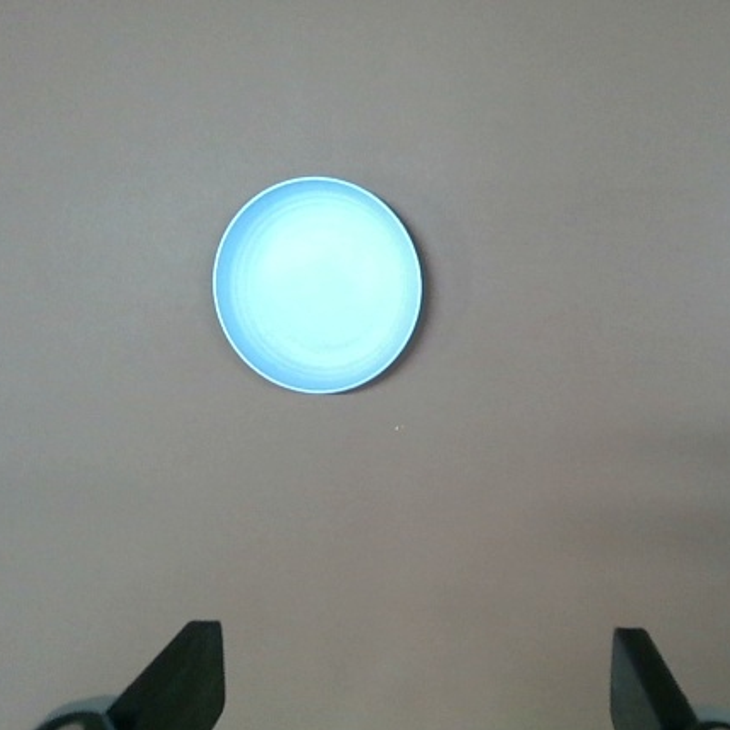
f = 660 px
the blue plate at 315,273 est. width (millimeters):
197
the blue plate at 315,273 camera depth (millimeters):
628
